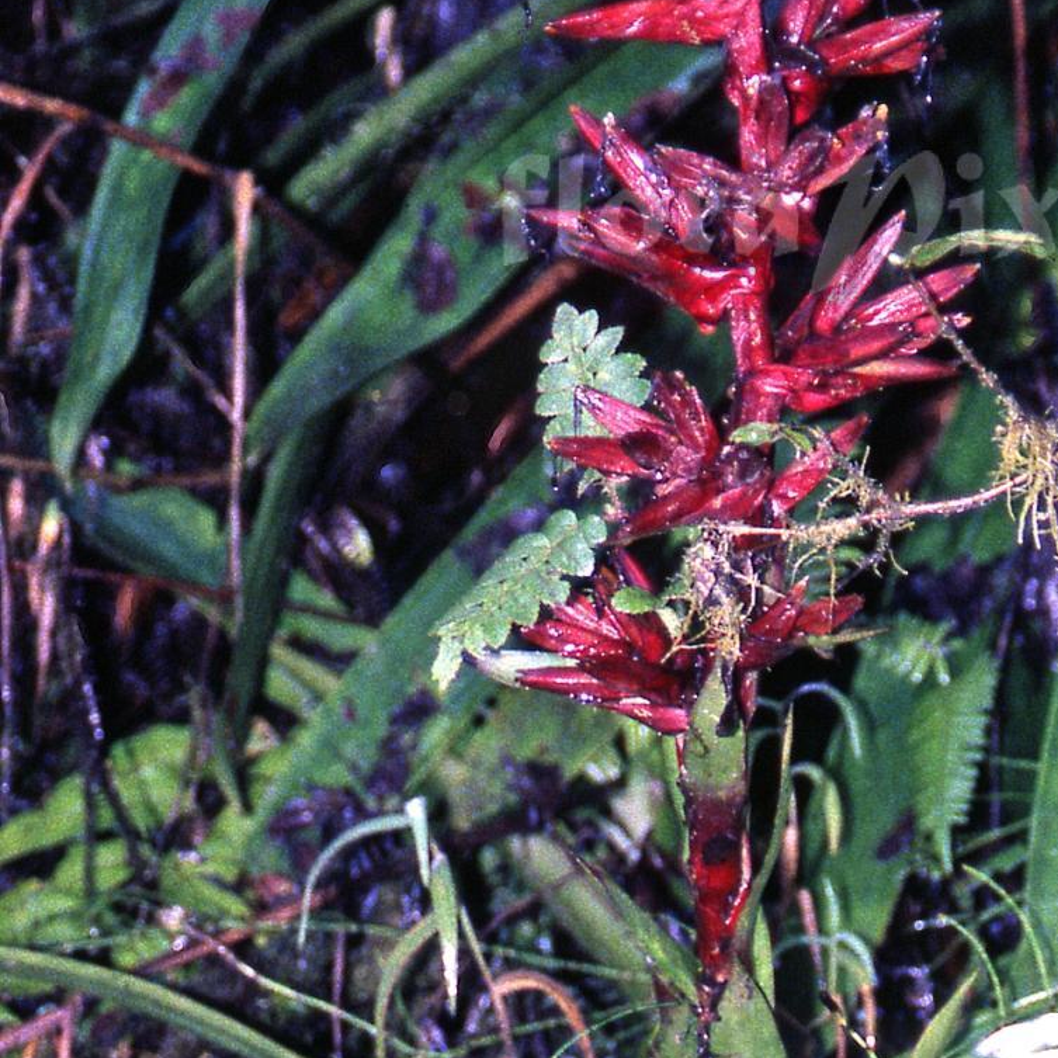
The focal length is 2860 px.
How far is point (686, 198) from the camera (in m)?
1.013
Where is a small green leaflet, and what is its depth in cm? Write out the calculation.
Pixel: (517, 589)
Edge pixels: (433, 668), (599, 516)
Size in the image = √((599 - 433)² + (668 - 516)²) = 225 px
Physical size ≈ 8.0 cm
Distance from the camera = focal length · physical size / size in the image = 2860 · 8.0 / 225 = 101.7 cm
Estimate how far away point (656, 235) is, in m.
1.012
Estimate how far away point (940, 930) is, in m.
1.474
